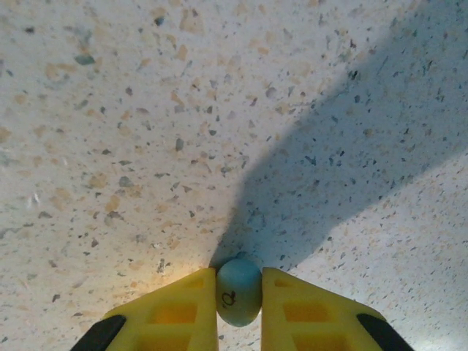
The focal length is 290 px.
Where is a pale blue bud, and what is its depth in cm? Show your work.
Pixel: (239, 293)
Opposite edges: (238, 258), (238, 326)
Size in the image = 326 - 258 = 68 px
Actual size ≈ 2.0 cm
Depth = focal length * actual size / size in the image = 290 * 2.0 / 68 = 8.5 cm
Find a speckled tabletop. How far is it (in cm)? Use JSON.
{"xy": [147, 110], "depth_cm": 6.4}
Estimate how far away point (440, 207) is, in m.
0.132
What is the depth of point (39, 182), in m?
0.062
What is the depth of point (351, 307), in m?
0.066
